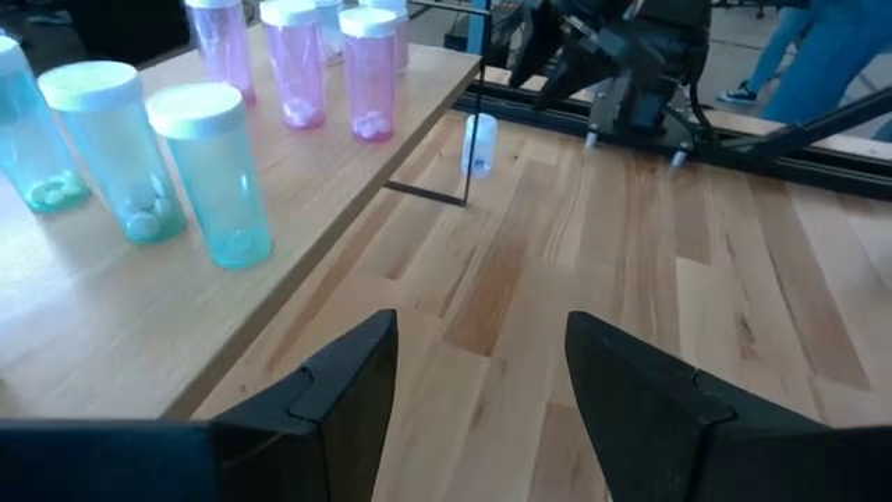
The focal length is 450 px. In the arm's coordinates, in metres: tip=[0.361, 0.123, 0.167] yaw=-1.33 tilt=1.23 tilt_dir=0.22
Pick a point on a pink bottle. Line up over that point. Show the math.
Pink bottle: at (293, 67)
Where the gripper would land: below the picture
Gap right in the picture ~ -0.091 m
Gap up in the picture ~ 0.165 m
Picture right, in the arm's axes = (cos(yaw), sin(yaw)) = (cos(-1.33), sin(-1.33)) = (0.238, -0.971)
Picture up, in the arm's axes = (-sin(yaw), cos(yaw)) = (0.971, 0.238)
Move = gap right * picture right + gap up * picture up = -0.091 * (0.238, -0.971) + 0.165 * (0.971, 0.238) = (0.139, 0.128) m
Goal = tip + move = (0.361, 0.123) + (0.139, 0.128) = (0.500, 0.251) m
Distance to move = sqrt(0.139**2 + 0.128**2) = 0.189 m
Lined up before the move (within 0.02 m)? 0.189 >= 0.02, so no
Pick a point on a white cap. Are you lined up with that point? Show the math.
White cap: at (197, 110)
Where the gripper would land: below the picture
Gap right in the picture ~ -0.086 m
Gap up in the picture ~ 0.055 m
Picture right, in the arm's axes = (cos(yaw), sin(yaw)) = (cos(-1.33), sin(-1.33)) = (0.238, -0.971)
Picture up, in the arm's axes = (-sin(yaw), cos(yaw)) = (0.971, 0.238)
Move = gap right * picture right + gap up * picture up = -0.086 * (0.238, -0.971) + 0.055 * (0.971, 0.238) = (0.033, 0.097) m
Goal = tip + move = (0.361, 0.123) + (0.033, 0.097) = (0.394, 0.220) m
Distance to move = sqrt(0.033**2 + 0.097**2) = 0.102 m
Lined up (within 0.02 m)? 0.102 >= 0.02, so no
